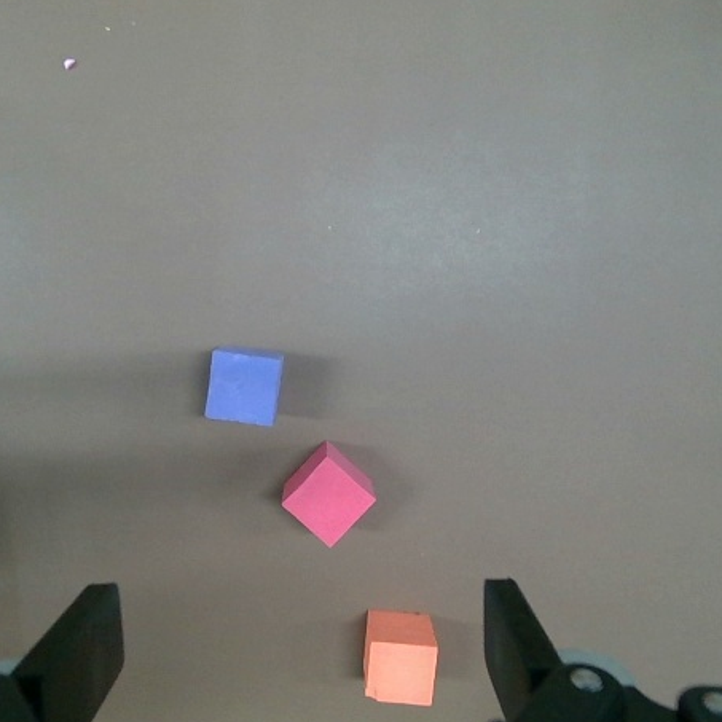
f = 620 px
The true width of the orange block seen at (399, 660) is 65 mm.
The distance from the camera to the pink block seen at (329, 493) is 534 mm.
